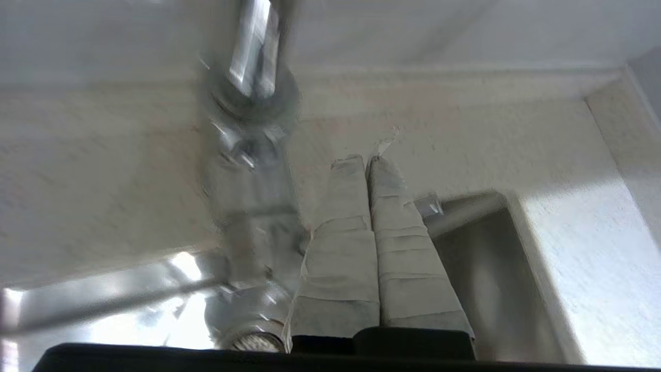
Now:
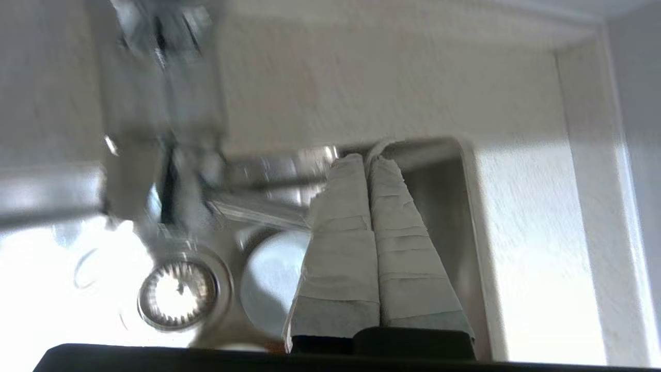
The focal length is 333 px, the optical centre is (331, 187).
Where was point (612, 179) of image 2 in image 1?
out of view
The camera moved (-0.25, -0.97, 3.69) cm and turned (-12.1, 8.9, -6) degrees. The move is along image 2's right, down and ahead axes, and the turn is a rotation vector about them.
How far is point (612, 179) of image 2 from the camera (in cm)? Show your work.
In image 1: out of view, so can't triangulate
Estimated depth ≈ 42.1 cm
